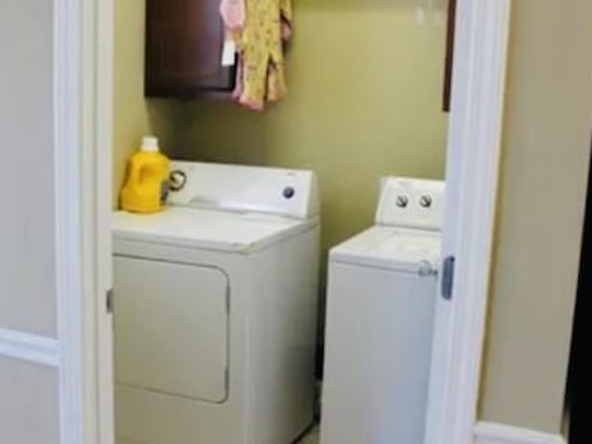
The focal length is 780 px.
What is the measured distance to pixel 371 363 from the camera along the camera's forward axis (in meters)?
2.53

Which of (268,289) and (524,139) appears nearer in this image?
(524,139)

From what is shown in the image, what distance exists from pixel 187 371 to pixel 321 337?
82 cm

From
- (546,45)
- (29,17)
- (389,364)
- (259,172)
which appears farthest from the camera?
(259,172)

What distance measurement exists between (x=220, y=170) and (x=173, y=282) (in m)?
0.66

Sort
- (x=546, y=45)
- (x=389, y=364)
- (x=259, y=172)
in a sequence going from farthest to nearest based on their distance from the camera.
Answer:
(x=259, y=172), (x=389, y=364), (x=546, y=45)

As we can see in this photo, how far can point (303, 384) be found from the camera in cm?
306

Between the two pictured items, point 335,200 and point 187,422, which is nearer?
point 187,422

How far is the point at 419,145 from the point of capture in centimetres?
318

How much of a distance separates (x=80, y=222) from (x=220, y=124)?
1.87m

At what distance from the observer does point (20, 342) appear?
1758 mm

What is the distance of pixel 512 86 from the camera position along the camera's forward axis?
1.33m

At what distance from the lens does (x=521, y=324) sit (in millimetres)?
1389

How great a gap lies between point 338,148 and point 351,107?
0.58 ft

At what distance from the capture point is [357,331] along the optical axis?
2543mm

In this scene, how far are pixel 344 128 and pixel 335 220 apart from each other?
0.39m

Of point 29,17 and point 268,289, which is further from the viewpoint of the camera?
point 268,289

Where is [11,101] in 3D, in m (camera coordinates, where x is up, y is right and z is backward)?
(0.26, -0.62, -1.69)

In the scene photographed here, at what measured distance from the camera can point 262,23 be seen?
3061 mm

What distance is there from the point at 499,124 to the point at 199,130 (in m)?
2.29

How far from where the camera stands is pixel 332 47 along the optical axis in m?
3.25

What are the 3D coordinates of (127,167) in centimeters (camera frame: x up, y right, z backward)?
(21, -67, -307)

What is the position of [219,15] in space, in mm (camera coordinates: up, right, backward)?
(795, -297, -3027)
